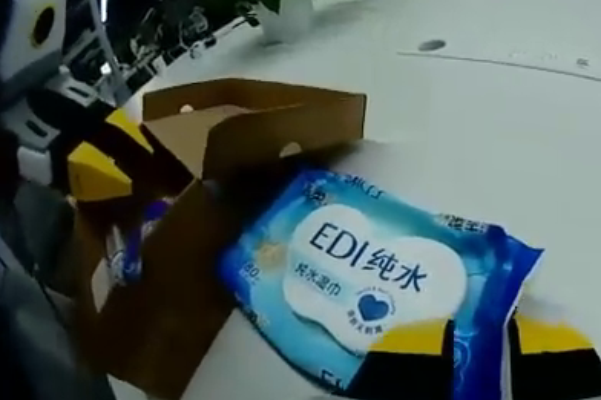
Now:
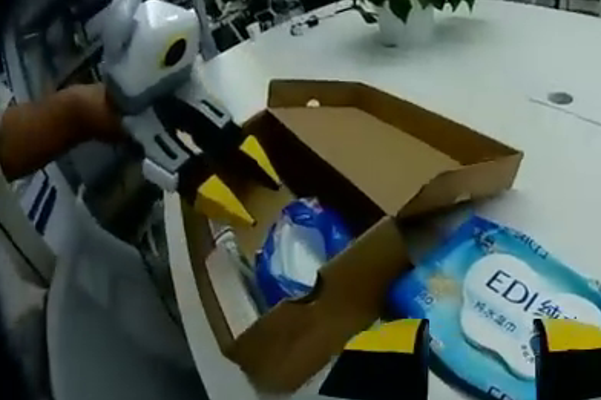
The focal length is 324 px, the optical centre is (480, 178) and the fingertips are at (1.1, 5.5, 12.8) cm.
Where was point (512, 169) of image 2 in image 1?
[356, 114]
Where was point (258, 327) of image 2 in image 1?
[101, 320]
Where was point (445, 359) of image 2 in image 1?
[273, 339]
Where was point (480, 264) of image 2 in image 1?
[308, 220]
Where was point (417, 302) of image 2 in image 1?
[242, 276]
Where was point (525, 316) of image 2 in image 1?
[352, 273]
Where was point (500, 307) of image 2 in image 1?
[324, 266]
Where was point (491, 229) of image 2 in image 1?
[320, 179]
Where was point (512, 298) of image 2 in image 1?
[337, 252]
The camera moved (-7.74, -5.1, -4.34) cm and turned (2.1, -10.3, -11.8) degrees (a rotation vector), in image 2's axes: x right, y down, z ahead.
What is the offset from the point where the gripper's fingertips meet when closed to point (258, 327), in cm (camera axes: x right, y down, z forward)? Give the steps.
In image 1: (101, 320)
Lens distortion: too large to triangulate
Depth: about 14.5 cm
Right of the camera: about -13.3 cm
Down from the camera: about 8.9 cm
Offset = (right, down, depth) - fingertips = (-13.3, 8.9, 14.5) - (1.1, 5.5, 12.8) = (-14.4, 3.4, 1.7) cm
Is that point where the fingertips would close? no
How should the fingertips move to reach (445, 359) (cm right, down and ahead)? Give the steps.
In image 1: (273, 339)
Lens distortion: too large to triangulate
Depth: about 19.0 cm
Right of the camera: about -2.3 cm
Down from the camera: about 12.0 cm
Offset = (right, down, depth) - fingertips = (-2.3, 12.0, 19.0) - (1.1, 5.5, 12.8) = (-3.4, 6.5, 6.2) cm
Is that point where the fingertips would close? no
